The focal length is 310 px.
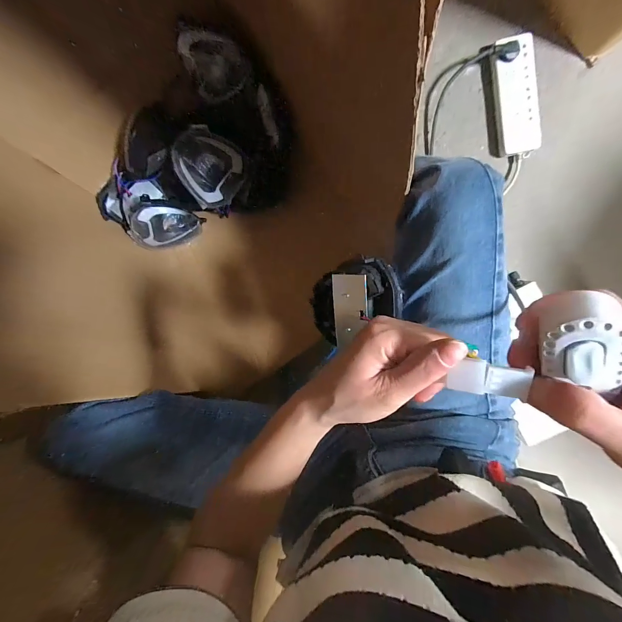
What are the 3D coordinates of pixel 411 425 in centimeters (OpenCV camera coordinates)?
(12.0, 13.8, 37.0)

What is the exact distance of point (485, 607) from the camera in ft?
0.538

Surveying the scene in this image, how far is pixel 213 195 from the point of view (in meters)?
0.627

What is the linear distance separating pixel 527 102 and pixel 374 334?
29.87 inches

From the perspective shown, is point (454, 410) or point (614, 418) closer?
point (614, 418)

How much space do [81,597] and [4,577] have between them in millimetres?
73

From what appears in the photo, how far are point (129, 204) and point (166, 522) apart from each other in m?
0.586

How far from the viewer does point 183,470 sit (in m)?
0.435

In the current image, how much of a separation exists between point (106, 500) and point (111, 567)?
0.228ft

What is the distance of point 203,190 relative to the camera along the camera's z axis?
620 millimetres

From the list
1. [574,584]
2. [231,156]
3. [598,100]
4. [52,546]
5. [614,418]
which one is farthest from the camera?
[598,100]

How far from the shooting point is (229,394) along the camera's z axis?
0.521 metres

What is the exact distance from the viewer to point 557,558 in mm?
181

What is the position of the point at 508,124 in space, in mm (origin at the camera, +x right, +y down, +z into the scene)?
(416, -393, 649)

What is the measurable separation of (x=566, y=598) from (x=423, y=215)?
30.5cm

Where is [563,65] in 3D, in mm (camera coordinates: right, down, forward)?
(541, -527, 660)

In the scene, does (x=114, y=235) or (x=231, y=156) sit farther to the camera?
(x=114, y=235)

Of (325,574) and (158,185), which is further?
(158,185)

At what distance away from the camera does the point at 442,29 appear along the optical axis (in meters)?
0.650

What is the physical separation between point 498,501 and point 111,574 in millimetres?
408

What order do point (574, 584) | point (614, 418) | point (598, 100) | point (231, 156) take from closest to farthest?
point (614, 418), point (574, 584), point (231, 156), point (598, 100)

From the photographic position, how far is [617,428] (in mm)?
129

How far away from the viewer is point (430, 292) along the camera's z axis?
1.131 ft
